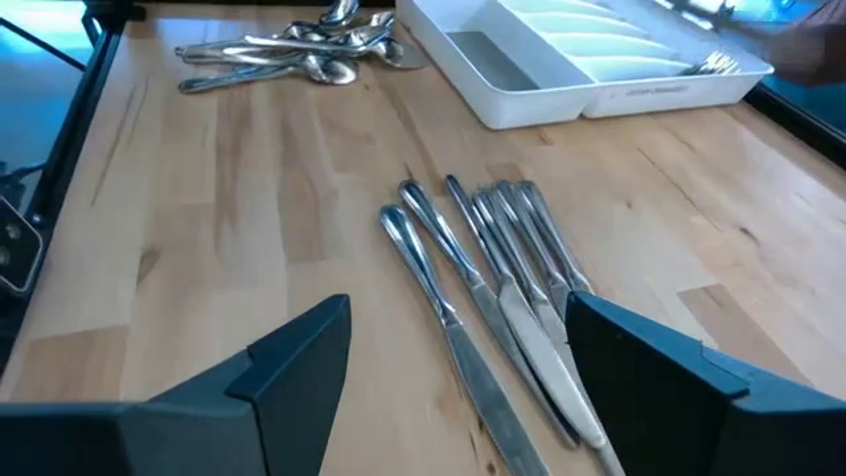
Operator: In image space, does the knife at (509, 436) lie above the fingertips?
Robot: Nope.
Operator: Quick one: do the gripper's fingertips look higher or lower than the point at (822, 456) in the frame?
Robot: Higher.
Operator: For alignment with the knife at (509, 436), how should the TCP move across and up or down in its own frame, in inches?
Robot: 1.4 in to the right, then 4.7 in down.
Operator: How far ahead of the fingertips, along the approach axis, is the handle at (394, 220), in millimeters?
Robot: Roughly 204 mm.
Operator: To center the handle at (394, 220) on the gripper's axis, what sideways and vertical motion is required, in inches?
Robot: 1.3 in to the left, then 1.6 in down.
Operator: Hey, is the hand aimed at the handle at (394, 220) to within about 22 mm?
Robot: Nope.
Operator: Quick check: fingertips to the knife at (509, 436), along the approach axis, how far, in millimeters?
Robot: Roughly 76 mm.
